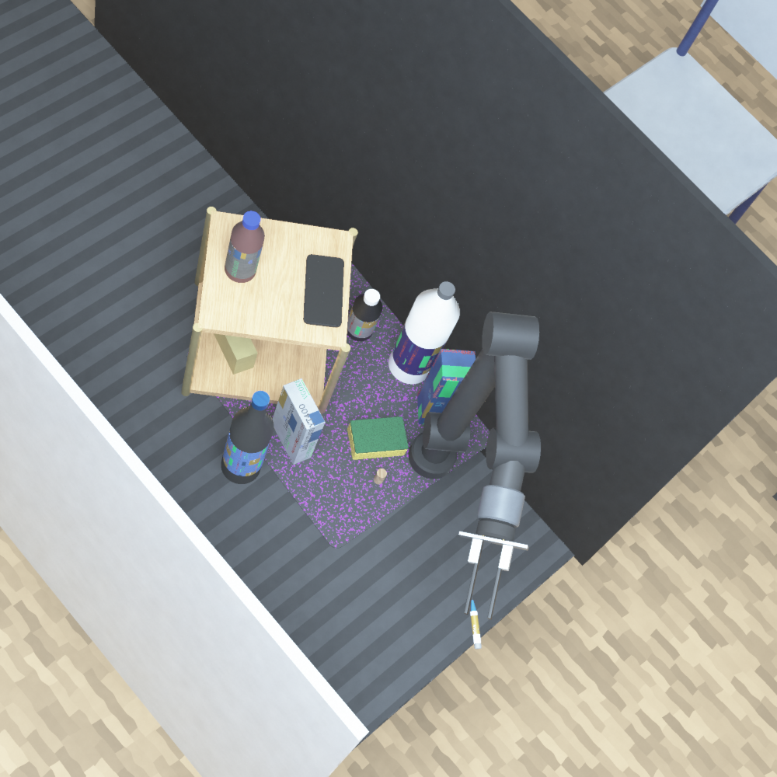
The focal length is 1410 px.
[request] How far does the cylinder located at (380,476) lie from the point of view of this shot? Measure in metres.
[reply] 2.69 m
[request] What's the depth to pixel (643,665)? Measure in metres.
[reply] 3.42 m
[request] Which has the lower depth value, pixel (455,337) or the phone located at (323,290)?
[reply] the phone located at (323,290)
[request] Report the depth value at pixel (179,20). Measure in metres.
[reply] 3.50 m
[request] What depth would a depth sensor at the camera report for the bottle located at (424,333)? Measure in metres.
[reply] 2.65 m
[request] If I drew a straight line from the phone located at (323,290) to the bottle located at (424,333), how long would it be? Measure in metres.
[reply] 0.22 m
[request] Guess how far pixel (265,249) is from the lens. Measure in metres.
[reply] 2.59 m
[request] Camera-to-pixel (212,710) range? Measure in metres.
[reply] 2.66 m
